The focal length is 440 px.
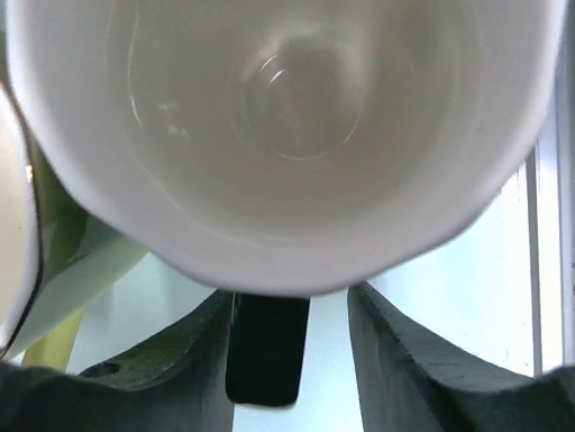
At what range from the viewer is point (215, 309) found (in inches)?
4.41

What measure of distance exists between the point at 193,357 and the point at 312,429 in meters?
0.140

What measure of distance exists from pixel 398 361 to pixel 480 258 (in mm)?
118

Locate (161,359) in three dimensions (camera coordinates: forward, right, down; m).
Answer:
(0.082, -0.024, 0.027)

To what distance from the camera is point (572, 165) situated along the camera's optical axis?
19.9 centimetres

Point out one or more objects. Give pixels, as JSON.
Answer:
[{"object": "white mug", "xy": [283, 111]}]

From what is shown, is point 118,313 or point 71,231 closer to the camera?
point 71,231

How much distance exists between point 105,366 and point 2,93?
0.048 metres

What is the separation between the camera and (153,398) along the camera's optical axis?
0.192 feet

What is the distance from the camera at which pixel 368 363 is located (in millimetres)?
114

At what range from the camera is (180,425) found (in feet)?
0.233

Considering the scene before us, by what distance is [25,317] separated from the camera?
75mm

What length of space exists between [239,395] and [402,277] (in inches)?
3.89

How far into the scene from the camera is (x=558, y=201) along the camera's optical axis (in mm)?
202

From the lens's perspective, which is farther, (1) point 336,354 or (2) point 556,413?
(1) point 336,354

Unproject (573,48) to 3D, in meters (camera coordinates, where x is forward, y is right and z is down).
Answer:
(0.190, 0.124, -0.073)

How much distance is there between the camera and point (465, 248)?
0.182 m

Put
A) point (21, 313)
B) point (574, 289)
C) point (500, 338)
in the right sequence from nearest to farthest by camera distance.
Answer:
1. point (21, 313)
2. point (500, 338)
3. point (574, 289)
